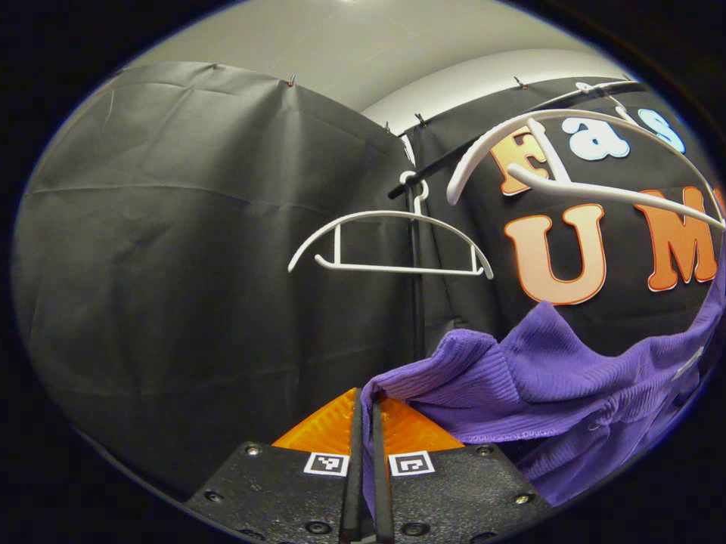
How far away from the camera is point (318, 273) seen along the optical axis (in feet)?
1.674

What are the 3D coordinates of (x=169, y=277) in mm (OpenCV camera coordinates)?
(-308, 9, 294)

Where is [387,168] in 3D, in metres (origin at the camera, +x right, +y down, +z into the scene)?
(0.089, -0.436, 0.822)

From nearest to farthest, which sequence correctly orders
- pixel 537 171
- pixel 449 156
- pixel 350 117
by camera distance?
pixel 449 156
pixel 537 171
pixel 350 117

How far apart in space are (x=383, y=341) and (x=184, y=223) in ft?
1.743

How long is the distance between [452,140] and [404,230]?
511 millimetres

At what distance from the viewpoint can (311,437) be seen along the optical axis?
0.076 m

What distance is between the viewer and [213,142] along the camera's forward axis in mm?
376

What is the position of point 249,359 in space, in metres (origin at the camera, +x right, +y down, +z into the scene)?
(-0.197, 0.170, 0.360)

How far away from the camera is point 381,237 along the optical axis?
0.688m

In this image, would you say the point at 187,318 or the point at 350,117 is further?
the point at 350,117

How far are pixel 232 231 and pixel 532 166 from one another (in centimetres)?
82.8

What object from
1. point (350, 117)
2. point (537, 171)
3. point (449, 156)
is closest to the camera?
point (449, 156)

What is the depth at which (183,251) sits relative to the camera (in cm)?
32.0

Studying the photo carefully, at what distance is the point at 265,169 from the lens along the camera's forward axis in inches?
18.51

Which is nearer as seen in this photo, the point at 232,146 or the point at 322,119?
the point at 232,146

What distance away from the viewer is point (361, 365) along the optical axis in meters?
0.515

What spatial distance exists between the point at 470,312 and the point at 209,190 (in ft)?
2.745

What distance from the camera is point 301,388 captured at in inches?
15.98

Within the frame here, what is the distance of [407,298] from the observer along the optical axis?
0.699 m

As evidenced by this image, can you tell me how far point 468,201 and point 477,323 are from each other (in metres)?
0.484

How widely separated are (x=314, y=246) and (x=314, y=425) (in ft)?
1.529
